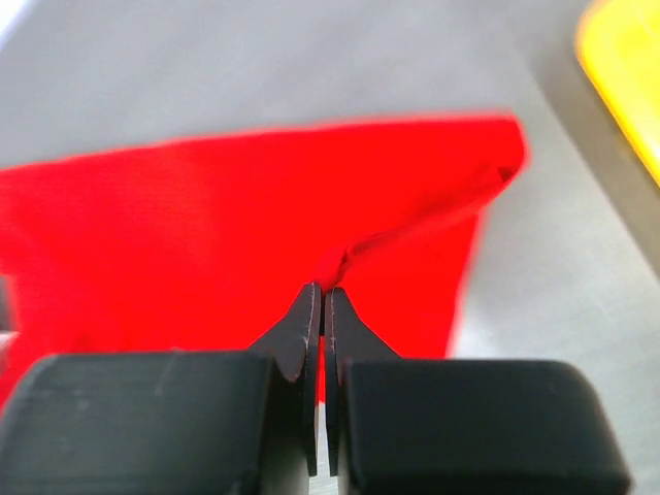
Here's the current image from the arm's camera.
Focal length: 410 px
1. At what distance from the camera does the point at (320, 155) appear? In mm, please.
309mm
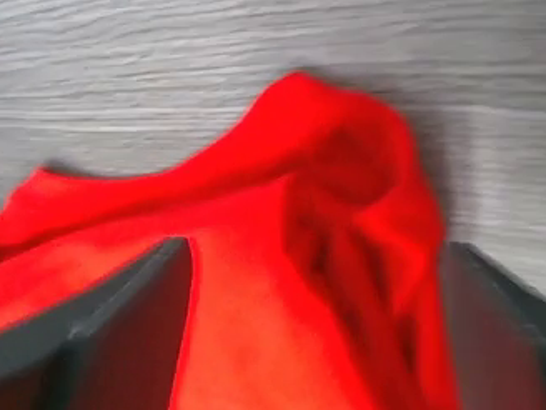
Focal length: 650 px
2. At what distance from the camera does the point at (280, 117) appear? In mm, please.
194mm
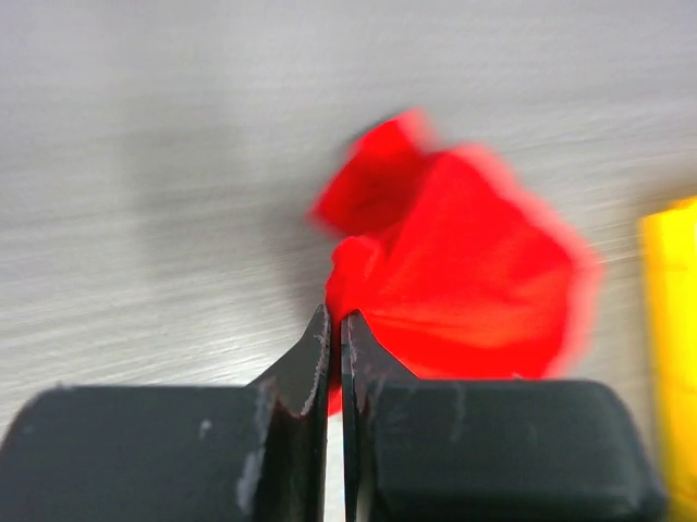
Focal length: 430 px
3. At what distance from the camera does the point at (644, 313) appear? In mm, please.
449mm
